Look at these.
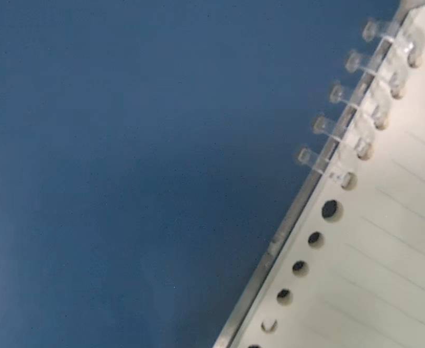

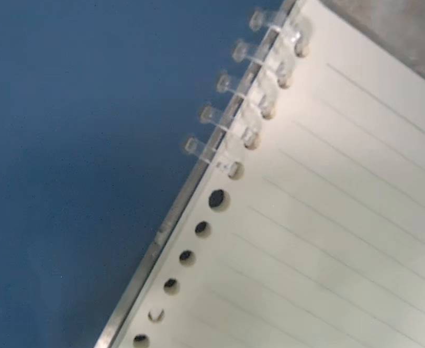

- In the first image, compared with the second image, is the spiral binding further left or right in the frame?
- Right
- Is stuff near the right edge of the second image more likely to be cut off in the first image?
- Yes
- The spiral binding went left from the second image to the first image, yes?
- No
